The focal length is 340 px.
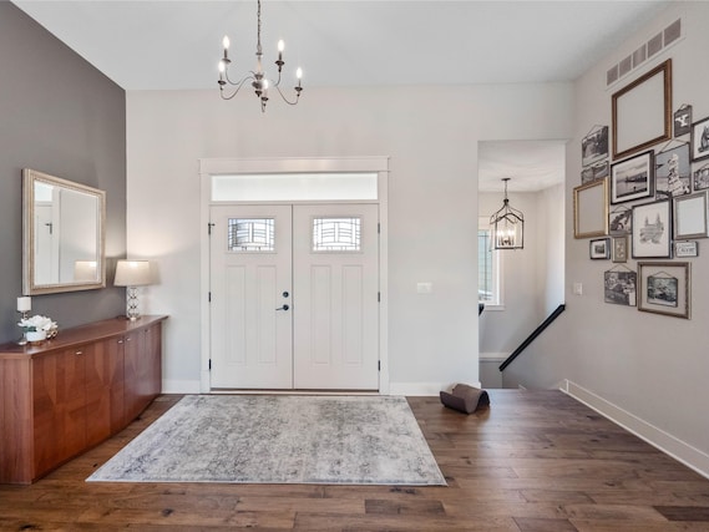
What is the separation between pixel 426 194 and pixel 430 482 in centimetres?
262

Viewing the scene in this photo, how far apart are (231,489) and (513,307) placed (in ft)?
18.9

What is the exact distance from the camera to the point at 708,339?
7.78 ft

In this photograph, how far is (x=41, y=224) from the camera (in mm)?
2553

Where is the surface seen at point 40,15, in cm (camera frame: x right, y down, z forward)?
(-241, -192, 250)

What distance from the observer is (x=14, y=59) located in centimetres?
239

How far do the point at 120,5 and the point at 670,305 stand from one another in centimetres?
461

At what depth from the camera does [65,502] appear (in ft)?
6.42

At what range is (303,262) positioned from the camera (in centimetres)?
364

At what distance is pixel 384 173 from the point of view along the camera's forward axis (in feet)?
11.9

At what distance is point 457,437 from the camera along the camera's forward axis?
280 centimetres

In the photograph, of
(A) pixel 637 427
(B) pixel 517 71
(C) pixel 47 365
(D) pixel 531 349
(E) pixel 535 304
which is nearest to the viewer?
(C) pixel 47 365

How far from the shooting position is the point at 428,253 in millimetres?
3703

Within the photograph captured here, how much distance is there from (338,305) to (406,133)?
198 cm

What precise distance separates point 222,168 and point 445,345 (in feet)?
10.0

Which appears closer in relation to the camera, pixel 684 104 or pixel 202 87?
pixel 684 104

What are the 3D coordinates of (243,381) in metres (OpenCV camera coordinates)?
(-1.21, 1.26, 3.65)

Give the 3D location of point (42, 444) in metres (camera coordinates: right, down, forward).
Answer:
(-2.06, 1.18, 2.16)

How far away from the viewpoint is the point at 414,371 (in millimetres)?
3705

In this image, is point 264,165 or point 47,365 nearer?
point 47,365

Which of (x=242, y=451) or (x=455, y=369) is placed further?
(x=455, y=369)

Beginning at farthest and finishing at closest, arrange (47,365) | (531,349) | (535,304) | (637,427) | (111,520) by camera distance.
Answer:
(535,304) → (531,349) → (637,427) → (47,365) → (111,520)

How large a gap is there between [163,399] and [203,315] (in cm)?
93
